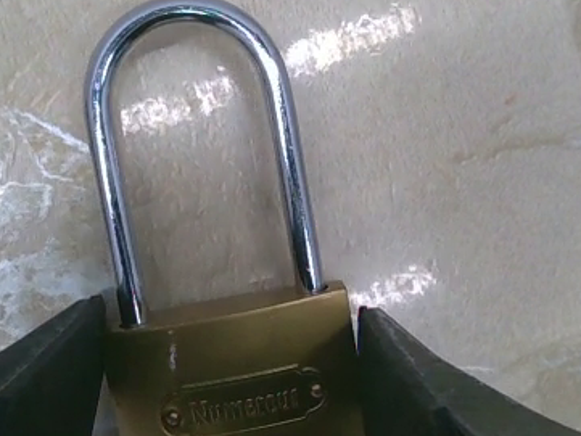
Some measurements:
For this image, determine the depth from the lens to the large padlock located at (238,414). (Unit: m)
roughly 0.14 m

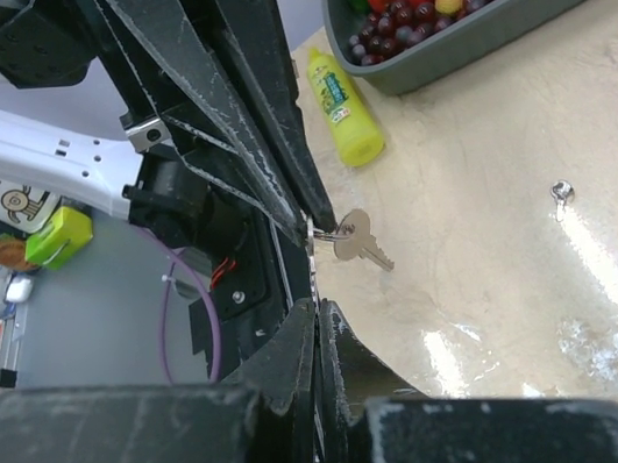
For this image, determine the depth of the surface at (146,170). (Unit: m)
roughly 0.44 m

